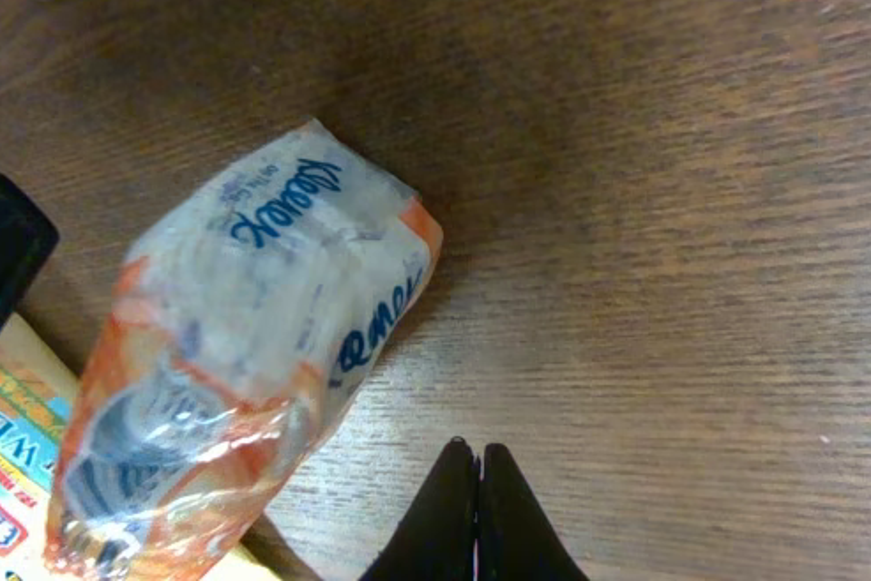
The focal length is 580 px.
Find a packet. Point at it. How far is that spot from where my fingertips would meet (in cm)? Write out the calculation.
Where the fingertips would meet: at (472, 472), depth ≈ 9.5 cm
Packet: at (276, 274), depth ≈ 7.4 cm
Ahead = object depth − fingertip depth = 7.4 − 9.5 = -2.1 cm
Right of the fingertips ≈ -2.5 cm
Down from the fingertips ≈ -3.3 cm
Distance = √(ahead² + right² + down²) = √((-2.1)² + (-2.5)² + (-3.3)²) = 4.6 cm
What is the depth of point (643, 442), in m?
0.103
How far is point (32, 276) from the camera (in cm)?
10.0
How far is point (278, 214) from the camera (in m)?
0.078
